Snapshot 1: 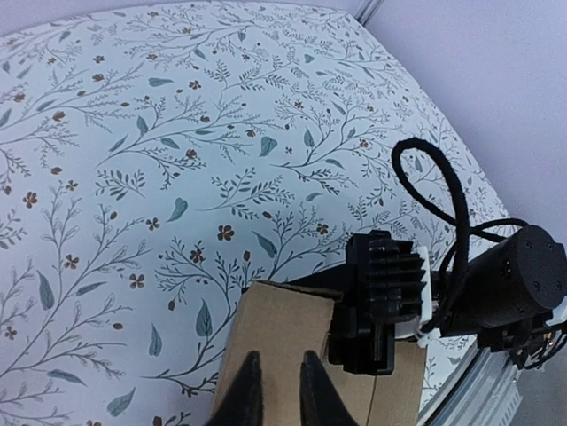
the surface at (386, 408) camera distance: 225 millimetres
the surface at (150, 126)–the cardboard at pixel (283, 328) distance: 257 millimetres
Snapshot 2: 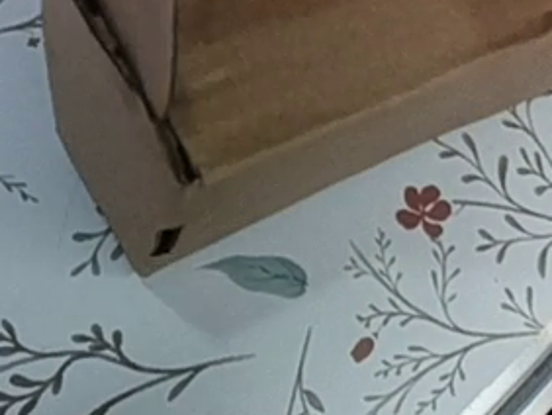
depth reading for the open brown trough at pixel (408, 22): 106 millimetres
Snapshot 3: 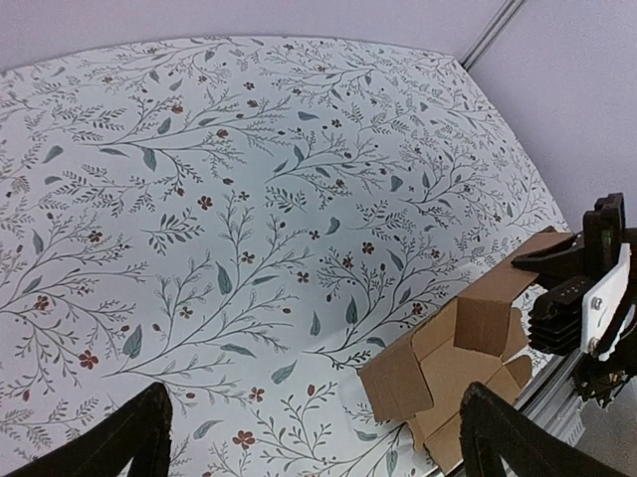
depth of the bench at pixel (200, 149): 390 millimetres
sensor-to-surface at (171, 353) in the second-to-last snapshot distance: 182 millimetres
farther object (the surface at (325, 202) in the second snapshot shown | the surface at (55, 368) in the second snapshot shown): the surface at (325, 202) in the second snapshot shown
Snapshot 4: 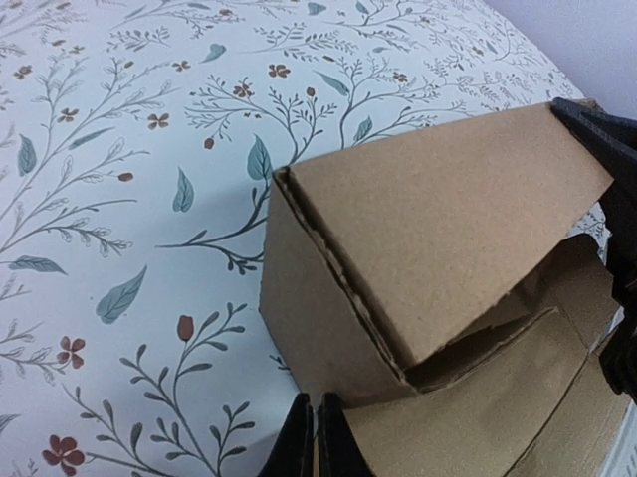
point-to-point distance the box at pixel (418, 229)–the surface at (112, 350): 128 millimetres
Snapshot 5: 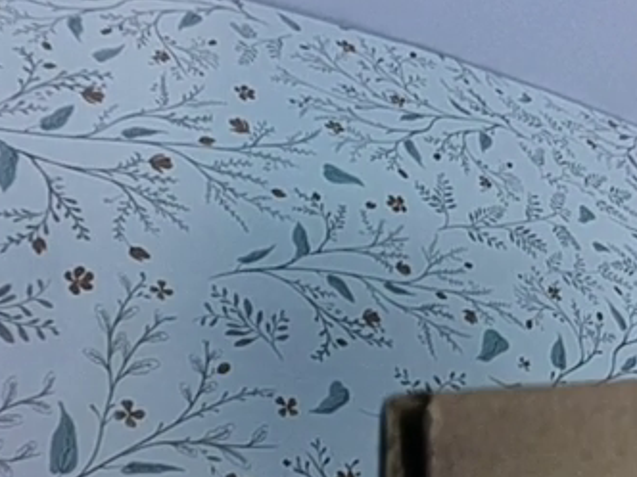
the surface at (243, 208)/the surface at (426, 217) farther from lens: the surface at (426, 217)
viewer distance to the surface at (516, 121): 633 millimetres
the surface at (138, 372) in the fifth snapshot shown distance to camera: 317 millimetres
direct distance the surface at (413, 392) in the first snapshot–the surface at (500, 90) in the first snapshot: 595 millimetres
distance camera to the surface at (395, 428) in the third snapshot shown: 318 millimetres
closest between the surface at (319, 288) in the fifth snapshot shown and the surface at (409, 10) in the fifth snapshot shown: the surface at (319, 288) in the fifth snapshot shown
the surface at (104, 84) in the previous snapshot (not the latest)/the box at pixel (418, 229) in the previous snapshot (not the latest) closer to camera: the box at pixel (418, 229) in the previous snapshot (not the latest)
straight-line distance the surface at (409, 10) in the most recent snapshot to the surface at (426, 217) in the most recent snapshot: 251 millimetres
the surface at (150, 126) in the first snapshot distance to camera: 301 millimetres
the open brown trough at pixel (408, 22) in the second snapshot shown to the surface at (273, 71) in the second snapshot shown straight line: 26 millimetres
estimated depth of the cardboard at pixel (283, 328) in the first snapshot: 155 millimetres
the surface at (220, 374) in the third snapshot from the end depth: 292 millimetres
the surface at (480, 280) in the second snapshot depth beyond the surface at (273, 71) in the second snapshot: 113 millimetres
